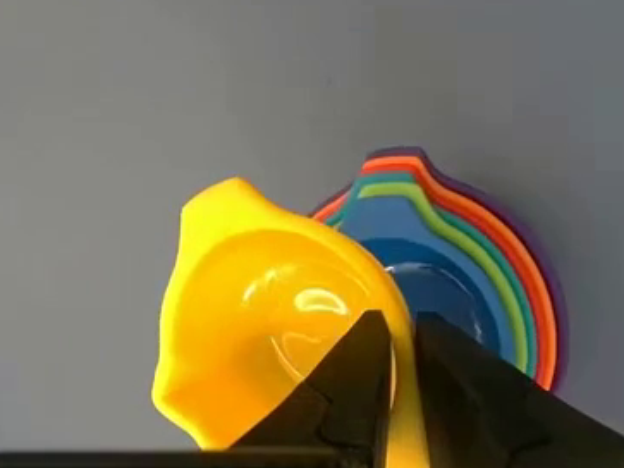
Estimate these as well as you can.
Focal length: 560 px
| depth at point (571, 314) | 6.9 in |
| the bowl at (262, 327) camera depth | 5.0 in |
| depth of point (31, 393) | 11.8 in |
